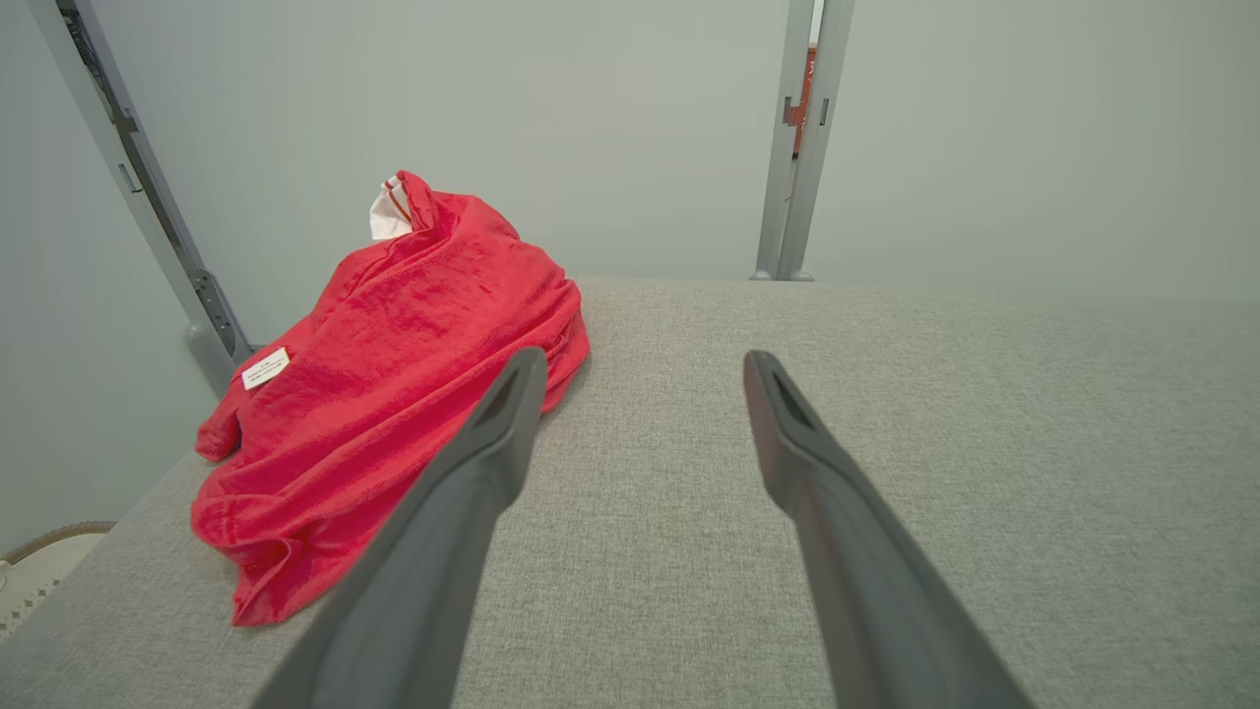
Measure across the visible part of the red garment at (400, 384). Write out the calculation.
True size ≈ 24.1 cm
Edges: (238, 587), (518, 237)
Size in pixels = sqrt((518 - 238)^2 + (587 - 237)^2) = 448 px
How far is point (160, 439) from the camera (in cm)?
60.8
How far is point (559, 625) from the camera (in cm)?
20.0
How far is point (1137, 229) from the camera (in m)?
0.703
